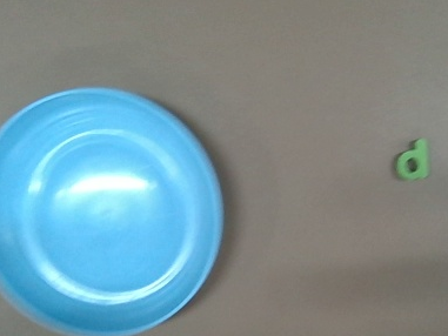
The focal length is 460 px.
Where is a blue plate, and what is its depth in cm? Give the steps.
Location: (97, 210)
Edge pixels: (6, 123), (186, 303)
Size in pixels = sqrt((186 - 6)^2 + (303 - 123)^2) = 255 px
True size ≈ 19.9 cm
Distance from the camera = focal length * true size / size in pixels = 460 * 19.9 / 255 = 35.9 cm
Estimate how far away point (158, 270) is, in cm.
38.5
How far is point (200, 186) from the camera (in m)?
0.368
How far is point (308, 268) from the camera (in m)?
0.392
